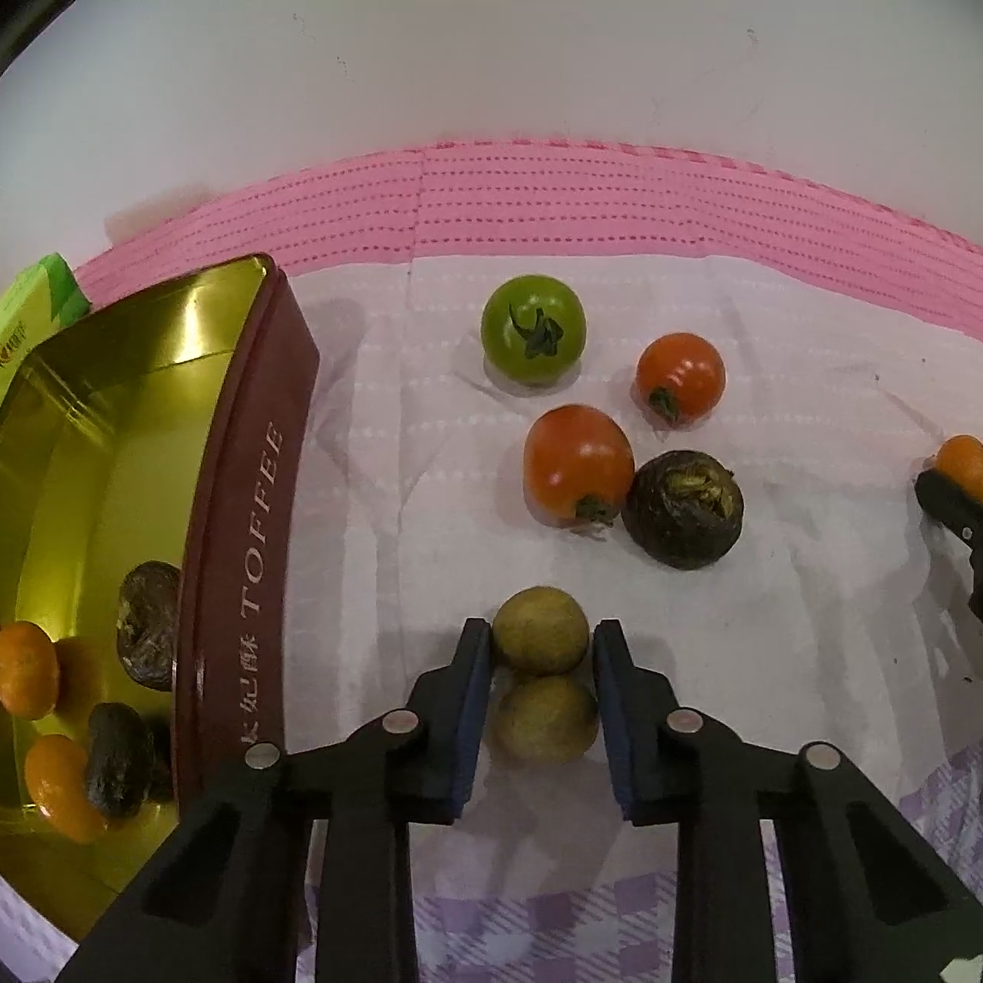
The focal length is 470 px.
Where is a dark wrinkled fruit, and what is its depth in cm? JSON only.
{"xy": [683, 510], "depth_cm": 12.8}
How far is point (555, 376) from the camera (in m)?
0.16
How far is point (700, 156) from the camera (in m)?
0.26
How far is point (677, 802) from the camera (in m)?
0.07
